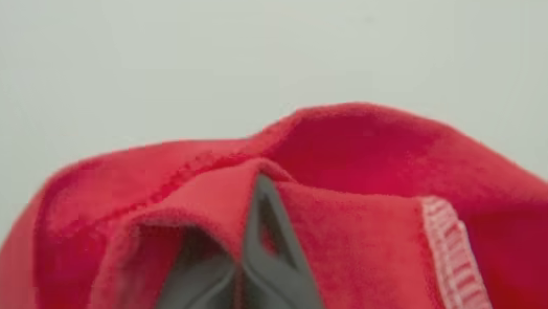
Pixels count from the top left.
Operator: Let me know the depth of the spot at (236, 75).
Robot: 22.5 inches
Operator: What distance separates the spot at (107, 133) from the camera?
Robot: 23.3 inches
Operator: Tell me the distance from the viewpoint to the spot at (372, 32).
Robot: 21.8 inches
Operator: Please tell me the depth of the spot at (280, 81) as seen from the camera.
Robot: 22.5 inches
Operator: depth of the spot at (337, 49)
Robot: 22.0 inches
Operator: Estimate the camera's range to the spot at (94, 120).
Robot: 23.1 inches
